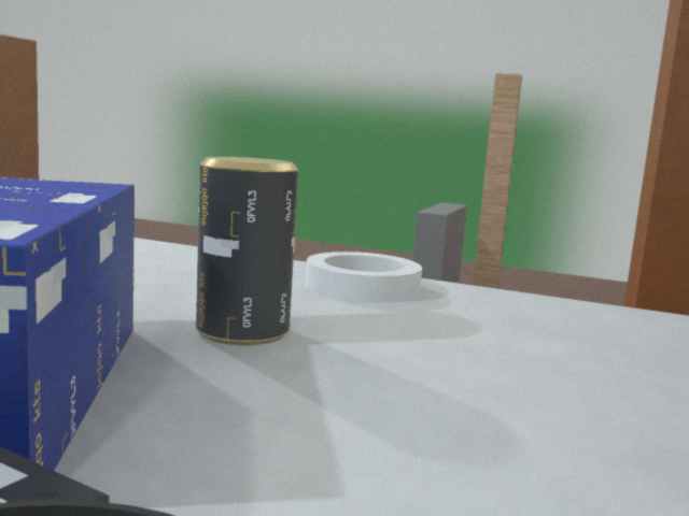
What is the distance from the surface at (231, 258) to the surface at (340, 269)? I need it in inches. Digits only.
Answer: 7.0
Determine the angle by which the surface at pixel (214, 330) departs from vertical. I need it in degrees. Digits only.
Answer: 0
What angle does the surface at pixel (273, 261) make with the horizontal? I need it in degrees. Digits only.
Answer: 90
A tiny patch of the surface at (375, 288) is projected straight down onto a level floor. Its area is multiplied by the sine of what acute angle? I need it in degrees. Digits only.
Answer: 0
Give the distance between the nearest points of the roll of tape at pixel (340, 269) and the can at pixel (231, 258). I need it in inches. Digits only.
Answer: 3.8
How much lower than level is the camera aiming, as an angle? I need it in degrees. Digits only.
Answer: 11
